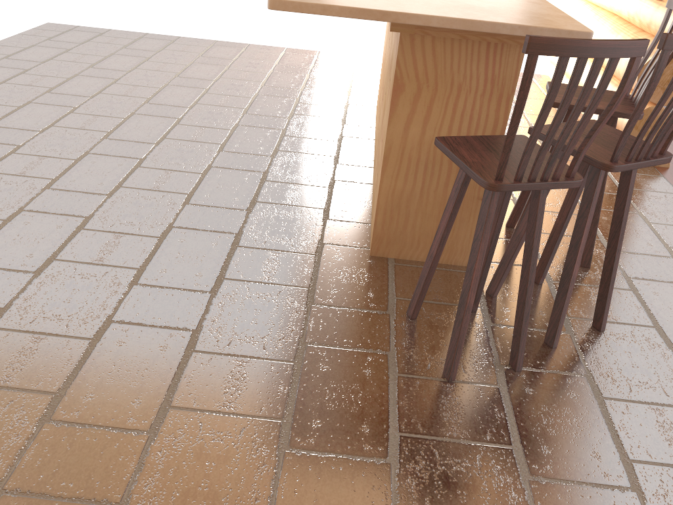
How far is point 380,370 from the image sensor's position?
2331 mm

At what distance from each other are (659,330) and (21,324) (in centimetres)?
282

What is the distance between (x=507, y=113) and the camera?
2.62m

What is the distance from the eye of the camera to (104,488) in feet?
5.86

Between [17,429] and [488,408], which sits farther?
[488,408]

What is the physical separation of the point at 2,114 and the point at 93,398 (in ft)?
10.3

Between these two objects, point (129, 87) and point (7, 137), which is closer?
point (7, 137)

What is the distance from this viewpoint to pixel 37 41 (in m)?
6.11

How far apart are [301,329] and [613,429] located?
1.27 metres

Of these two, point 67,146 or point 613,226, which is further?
point 67,146

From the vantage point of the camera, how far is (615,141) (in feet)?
7.67

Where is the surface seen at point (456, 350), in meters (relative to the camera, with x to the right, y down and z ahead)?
(0.46, 0.38, 2.25)

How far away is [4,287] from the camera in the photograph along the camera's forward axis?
8.46 feet

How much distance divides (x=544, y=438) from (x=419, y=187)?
128 cm

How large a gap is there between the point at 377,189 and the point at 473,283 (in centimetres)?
102

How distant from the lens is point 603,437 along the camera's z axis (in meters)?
2.13

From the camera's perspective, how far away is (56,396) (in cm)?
208

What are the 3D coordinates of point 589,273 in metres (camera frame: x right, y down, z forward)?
(1.35, 0.11, 3.10)

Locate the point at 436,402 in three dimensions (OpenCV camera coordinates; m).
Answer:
(0.38, 0.57, 2.21)

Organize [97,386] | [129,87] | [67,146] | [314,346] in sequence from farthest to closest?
[129,87] → [67,146] → [314,346] → [97,386]

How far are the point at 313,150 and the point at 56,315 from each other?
2.28 m

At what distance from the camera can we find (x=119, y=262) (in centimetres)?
281

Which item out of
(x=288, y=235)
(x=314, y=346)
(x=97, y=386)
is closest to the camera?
(x=97, y=386)
